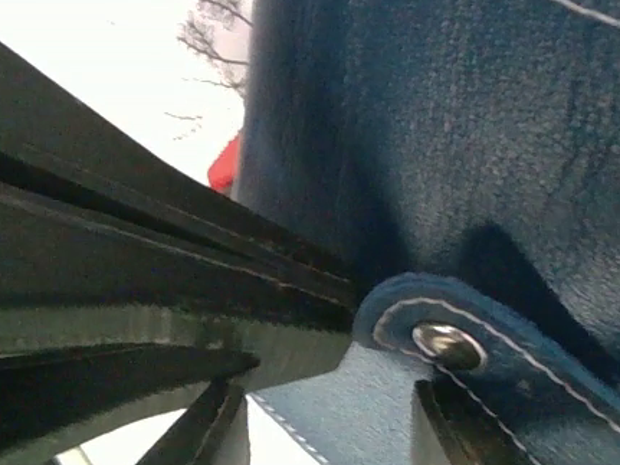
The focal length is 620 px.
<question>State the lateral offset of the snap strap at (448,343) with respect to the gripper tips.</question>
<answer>0.6 in to the right</answer>
